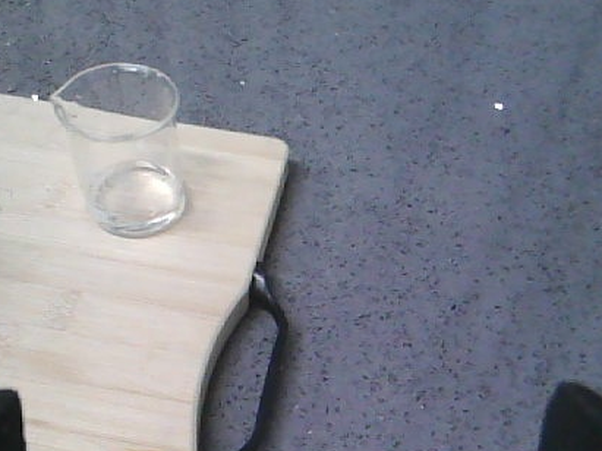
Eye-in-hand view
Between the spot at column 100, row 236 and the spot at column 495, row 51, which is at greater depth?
spot at column 495, row 51

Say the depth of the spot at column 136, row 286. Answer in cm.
29.8

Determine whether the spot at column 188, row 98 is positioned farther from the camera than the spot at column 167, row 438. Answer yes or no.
yes

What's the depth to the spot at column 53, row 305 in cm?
28.9

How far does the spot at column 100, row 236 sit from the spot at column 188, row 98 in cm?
12.9

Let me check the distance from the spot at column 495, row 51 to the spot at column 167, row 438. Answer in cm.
33.3

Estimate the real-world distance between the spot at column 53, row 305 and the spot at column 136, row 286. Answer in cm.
3.4

